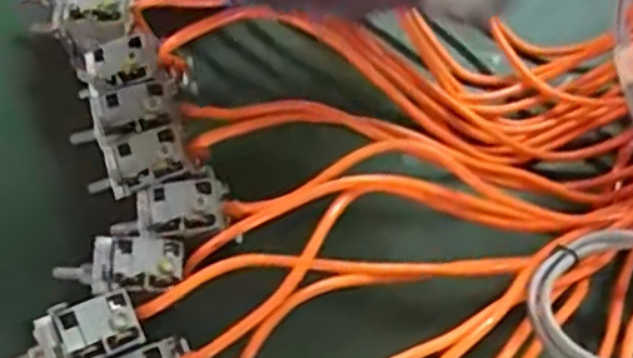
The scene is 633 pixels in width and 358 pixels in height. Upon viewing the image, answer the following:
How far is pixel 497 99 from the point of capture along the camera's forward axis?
41.8 centimetres

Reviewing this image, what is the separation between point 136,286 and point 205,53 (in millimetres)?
139

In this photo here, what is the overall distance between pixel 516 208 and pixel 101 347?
0.191 metres

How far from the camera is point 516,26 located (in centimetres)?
44.4

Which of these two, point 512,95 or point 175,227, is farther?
point 512,95

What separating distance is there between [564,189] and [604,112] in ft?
0.172

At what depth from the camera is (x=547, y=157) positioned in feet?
1.342

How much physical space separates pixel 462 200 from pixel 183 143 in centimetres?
12.5

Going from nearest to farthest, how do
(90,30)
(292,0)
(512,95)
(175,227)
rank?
1. (292,0)
2. (175,227)
3. (90,30)
4. (512,95)

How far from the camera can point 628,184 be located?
393 mm

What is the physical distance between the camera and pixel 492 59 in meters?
0.440

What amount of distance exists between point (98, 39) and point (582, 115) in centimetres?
24.5

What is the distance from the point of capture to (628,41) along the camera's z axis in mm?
369

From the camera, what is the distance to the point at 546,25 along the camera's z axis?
0.457 metres

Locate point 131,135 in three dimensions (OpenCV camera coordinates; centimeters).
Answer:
(-8.2, -1.9, 35.2)

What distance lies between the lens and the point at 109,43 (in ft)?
1.214

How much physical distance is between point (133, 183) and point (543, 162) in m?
0.205

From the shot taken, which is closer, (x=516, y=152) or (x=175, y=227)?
(x=175, y=227)

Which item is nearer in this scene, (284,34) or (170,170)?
(170,170)

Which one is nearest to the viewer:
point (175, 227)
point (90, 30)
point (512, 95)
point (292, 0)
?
point (292, 0)

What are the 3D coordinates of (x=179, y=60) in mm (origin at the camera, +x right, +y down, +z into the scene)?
(-67, -58, 387)

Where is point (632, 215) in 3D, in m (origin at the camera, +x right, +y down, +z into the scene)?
(0.142, 0.017, 0.361)

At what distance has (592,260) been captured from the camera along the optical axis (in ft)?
1.170
